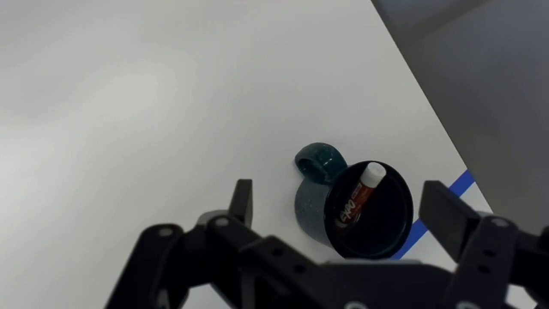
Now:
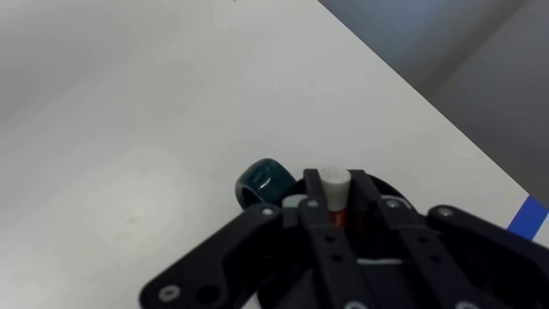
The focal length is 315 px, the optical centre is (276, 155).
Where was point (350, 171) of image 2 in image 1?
[384, 167]
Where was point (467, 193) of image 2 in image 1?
[430, 165]
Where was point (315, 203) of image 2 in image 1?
on the gripper
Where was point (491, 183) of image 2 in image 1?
[446, 160]
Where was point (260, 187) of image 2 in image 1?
[324, 163]
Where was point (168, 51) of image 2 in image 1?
[245, 27]
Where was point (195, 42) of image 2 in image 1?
[267, 21]
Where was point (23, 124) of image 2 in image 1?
[141, 81]
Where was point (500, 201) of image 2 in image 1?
[448, 173]
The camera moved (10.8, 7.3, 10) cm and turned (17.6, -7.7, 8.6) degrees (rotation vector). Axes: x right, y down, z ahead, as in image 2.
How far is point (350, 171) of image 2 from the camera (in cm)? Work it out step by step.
Same point in image 1: (384, 167)
Lens distortion: small
With the camera's turn undone = (384, 167) rotated by (-17.6, 7.7, -8.6) degrees = (450, 250)
Disparity in x = 450 − 350 = 100 px
Pixels from centre = 450 − 276 = 174 px
Depth = (focal length × move right − pixels from centre × move ahead) ÷ disparity = (315 × 10.8 − 174 × 10) ÷ 100 = (3402 − 1740) ÷ 100 = 1662 ÷ 100 = 16.6 cm
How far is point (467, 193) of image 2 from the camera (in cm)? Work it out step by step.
Same point in image 1: (430, 165)
Lens distortion: small
With the camera's turn undone = (430, 165) rotated by (-17.6, 7.7, -8.6) degrees = (504, 240)
Disparity in y = 240 − 193 = 47 px
Pixels from centre = 240 − 155 = 85 px
Depth = (focal length × move down − pixels from centre × move ahead) ÷ disparity = (315 × 7.3 − 85 × 10) ÷ 47 = (2299.5 − 850) ÷ 47 = 1449.5 ÷ 47 = 30.8 cm
